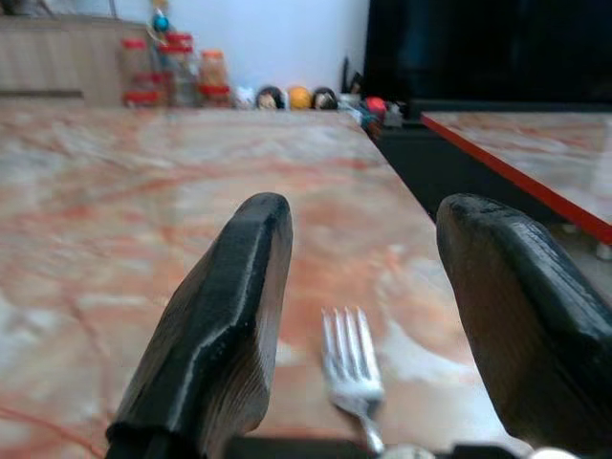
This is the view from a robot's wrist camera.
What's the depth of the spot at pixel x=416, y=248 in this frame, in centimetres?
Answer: 28.7 centimetres.
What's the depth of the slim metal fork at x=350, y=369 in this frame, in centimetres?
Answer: 17.9 centimetres.
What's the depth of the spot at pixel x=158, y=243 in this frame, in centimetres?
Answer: 29.3 centimetres.
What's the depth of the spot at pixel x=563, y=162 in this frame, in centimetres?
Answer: 48.2 centimetres.
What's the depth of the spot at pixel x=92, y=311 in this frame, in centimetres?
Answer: 22.2 centimetres.
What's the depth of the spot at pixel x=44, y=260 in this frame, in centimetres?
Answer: 27.2 centimetres.
